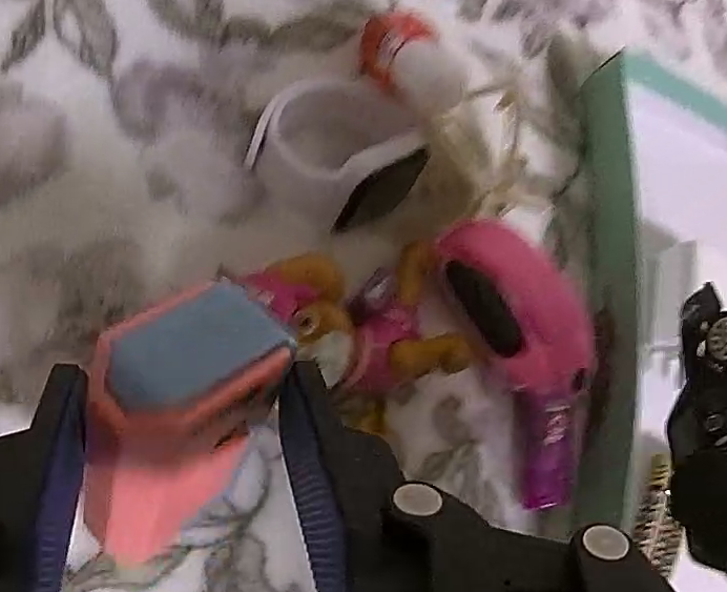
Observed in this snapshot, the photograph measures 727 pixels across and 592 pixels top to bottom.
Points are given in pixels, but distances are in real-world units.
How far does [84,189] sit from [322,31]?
11.0cm

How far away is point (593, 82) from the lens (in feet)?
0.89

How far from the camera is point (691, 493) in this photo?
13.0cm

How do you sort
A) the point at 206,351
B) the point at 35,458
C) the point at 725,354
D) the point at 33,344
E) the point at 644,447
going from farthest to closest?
the point at 644,447
the point at 33,344
the point at 725,354
the point at 206,351
the point at 35,458

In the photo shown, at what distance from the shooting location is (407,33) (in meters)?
0.21

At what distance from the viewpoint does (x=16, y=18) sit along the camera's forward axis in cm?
18.6

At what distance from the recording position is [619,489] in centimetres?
21.3

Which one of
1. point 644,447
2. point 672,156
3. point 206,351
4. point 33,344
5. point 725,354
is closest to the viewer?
point 206,351

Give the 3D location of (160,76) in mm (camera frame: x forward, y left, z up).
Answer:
(203, 68, 75)

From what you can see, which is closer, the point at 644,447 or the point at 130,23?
the point at 130,23

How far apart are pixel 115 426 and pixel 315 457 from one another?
0.03 meters

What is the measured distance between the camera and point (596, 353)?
247mm

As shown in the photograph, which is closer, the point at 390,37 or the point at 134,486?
the point at 134,486

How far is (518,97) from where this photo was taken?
265 mm

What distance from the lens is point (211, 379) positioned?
10.2 centimetres

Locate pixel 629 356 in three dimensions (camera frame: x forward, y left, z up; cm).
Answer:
(22.5, -10.0, -2.4)

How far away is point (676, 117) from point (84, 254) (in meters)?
0.28

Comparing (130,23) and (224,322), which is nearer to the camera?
(224,322)

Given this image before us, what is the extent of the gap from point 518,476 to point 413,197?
0.11 metres

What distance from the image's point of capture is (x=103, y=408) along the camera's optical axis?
3.81 inches

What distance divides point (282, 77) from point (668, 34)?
0.25 m

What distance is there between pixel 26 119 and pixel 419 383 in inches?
6.21

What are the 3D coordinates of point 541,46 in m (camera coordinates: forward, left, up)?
(0.278, -0.088, 0.110)
